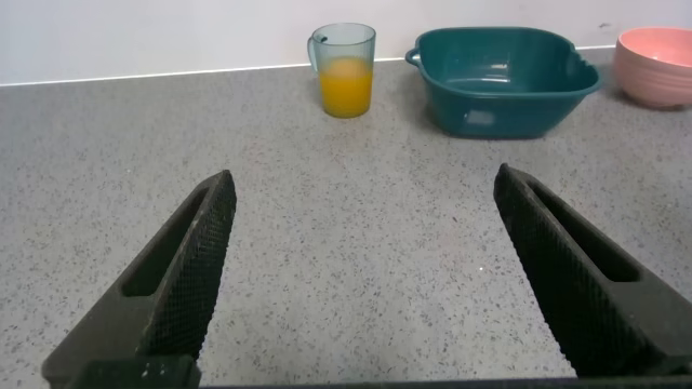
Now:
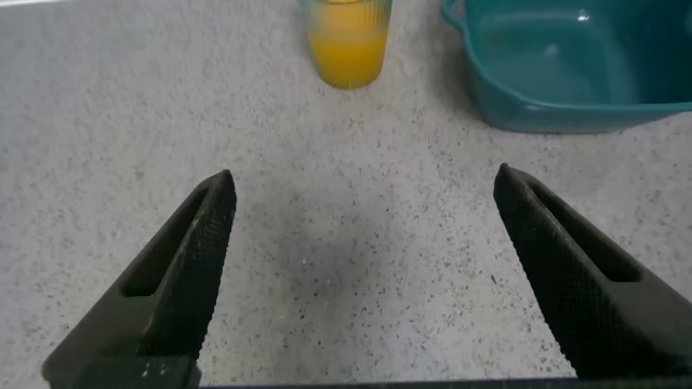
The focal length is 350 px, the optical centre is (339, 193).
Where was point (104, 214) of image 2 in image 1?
[154, 183]
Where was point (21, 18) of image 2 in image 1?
[116, 85]
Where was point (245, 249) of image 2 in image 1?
[261, 202]
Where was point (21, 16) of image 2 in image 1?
[116, 85]
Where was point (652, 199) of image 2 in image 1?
[571, 174]
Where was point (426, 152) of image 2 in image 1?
[401, 150]
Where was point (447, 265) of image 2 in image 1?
[417, 210]
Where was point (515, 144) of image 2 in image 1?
[466, 145]
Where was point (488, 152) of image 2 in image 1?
[447, 149]
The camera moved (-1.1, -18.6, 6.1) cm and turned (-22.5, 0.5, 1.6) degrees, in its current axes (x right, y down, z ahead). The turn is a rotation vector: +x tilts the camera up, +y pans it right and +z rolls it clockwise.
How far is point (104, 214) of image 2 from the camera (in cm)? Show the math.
In image 1: (154, 183)
Lens distortion: small
With the camera's turn undone = (154, 183) rotated by (22.5, -0.5, -1.6) degrees = (130, 42)
Parallax in y = 42 - 214 = -172 px
Pixels from centre = 42 - 193 = -151 px
Depth = (focal length · move down - pixels from centre · move ahead) / parallax = (350 · (-18.6) - (-151) · 6.1) / (-172) = (-6510 - (-921.1)) / (-172) = -5588.9 / (-172) = 32.5 cm
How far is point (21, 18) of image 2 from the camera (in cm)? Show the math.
In image 1: (116, 85)
Lens distortion: small
With the camera's turn undone = (116, 85) rotated by (22.5, -0.5, -1.6) degrees = (52, -90)
Parallax in y = -90 - 18 = -108 px
Pixels from centre = -90 - 193 = -283 px
Depth = (focal length · move down - pixels from centre · move ahead) / parallax = (350 · (-18.6) - (-283) · 6.1) / (-108) = (-6510 - (-1726.3)) / (-108) = -4783.7 / (-108) = 44.3 cm
